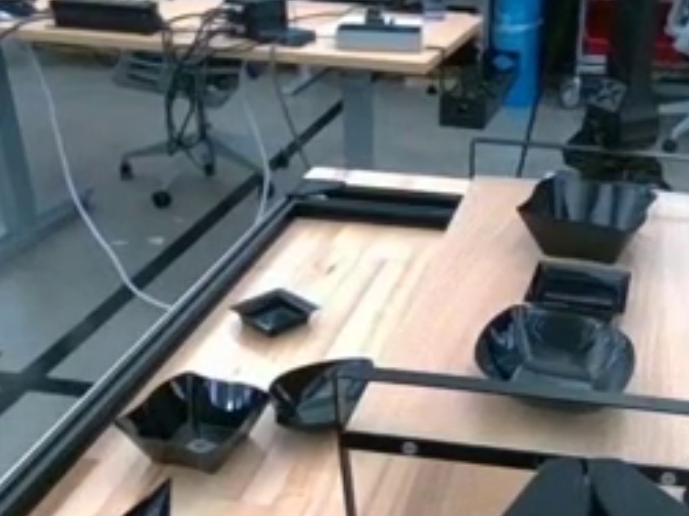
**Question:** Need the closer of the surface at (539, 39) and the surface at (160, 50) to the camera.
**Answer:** From the camera's viewpoint, the closer of the surface at (539, 39) and the surface at (160, 50) is the surface at (160, 50).

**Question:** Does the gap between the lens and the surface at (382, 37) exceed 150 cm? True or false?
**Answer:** True.

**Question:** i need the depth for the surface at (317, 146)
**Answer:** The distance between the lens and the surface at (317, 146) is 373 cm.

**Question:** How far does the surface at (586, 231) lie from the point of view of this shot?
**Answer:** Relative to the camera, the surface at (586, 231) sits at a depth of 61 cm.

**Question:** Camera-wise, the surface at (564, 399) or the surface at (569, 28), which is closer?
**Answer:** In this photo, of the surface at (564, 399) and the surface at (569, 28), the one closer to the camera is the surface at (564, 399).

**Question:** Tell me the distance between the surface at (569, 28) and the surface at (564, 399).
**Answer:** Measured point to point, the surface at (569, 28) and the surface at (564, 399) are 447 cm apart.

